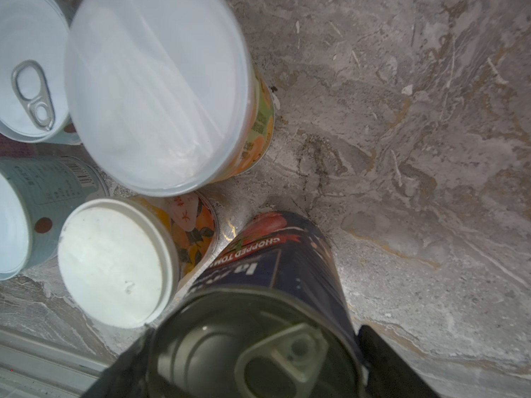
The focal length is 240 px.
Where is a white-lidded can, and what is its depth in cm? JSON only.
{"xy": [8, 200], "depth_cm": 14.3}
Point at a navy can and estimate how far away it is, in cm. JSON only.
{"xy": [256, 346], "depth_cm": 7.2}
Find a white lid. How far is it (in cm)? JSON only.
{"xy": [159, 68], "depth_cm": 8.4}
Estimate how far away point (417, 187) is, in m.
0.151
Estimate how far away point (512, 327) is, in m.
0.155
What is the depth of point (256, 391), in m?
0.074
